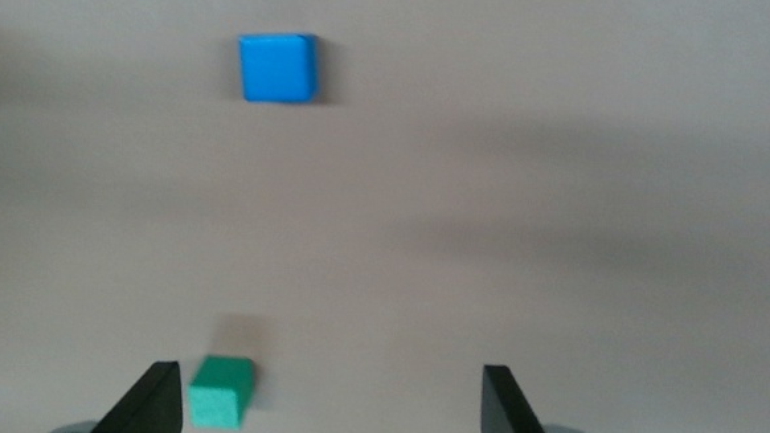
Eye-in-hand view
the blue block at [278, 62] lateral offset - 0.057 m to the left
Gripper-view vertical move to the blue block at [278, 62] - Up
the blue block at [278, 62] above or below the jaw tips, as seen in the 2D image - Above
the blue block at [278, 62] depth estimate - 0.384 m
